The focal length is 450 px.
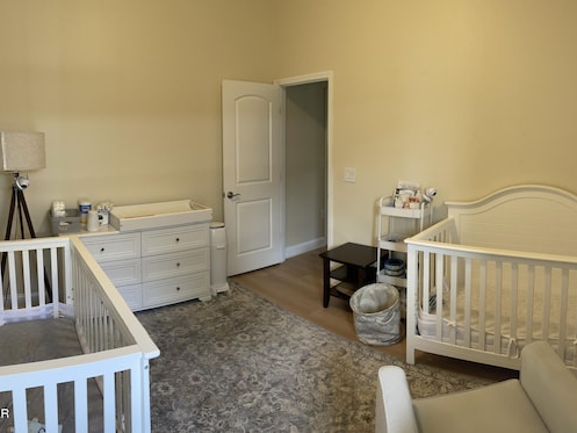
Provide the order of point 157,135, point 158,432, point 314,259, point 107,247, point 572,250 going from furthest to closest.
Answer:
1. point 314,259
2. point 157,135
3. point 107,247
4. point 572,250
5. point 158,432

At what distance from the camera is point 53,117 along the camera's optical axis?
350 centimetres

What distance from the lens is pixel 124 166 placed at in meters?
3.86

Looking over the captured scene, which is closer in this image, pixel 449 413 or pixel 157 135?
pixel 449 413

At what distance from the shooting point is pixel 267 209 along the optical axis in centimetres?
469

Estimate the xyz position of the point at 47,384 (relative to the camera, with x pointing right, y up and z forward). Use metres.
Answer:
(-0.63, -0.44, 1.19)

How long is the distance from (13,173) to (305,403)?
266cm

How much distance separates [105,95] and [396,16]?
2401 mm

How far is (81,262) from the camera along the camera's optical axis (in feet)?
7.42

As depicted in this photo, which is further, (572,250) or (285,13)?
(285,13)

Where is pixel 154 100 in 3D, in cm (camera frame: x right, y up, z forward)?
(-115, 100, 395)

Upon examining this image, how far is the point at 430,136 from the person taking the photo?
342cm

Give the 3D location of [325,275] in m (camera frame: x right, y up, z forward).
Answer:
(0.30, -0.47, 3.62)

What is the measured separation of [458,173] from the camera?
3.30 meters

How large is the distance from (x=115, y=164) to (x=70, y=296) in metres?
1.48

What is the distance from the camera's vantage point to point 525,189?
2958 mm

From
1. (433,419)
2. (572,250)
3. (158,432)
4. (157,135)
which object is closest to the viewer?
(433,419)

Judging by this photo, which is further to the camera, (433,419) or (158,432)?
(158,432)

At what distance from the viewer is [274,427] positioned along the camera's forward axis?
217 cm

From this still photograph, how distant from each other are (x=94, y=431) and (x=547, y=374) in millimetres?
1641

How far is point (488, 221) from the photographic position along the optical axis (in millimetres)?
3106

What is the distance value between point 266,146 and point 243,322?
191cm

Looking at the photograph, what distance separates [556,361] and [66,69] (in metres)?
3.66
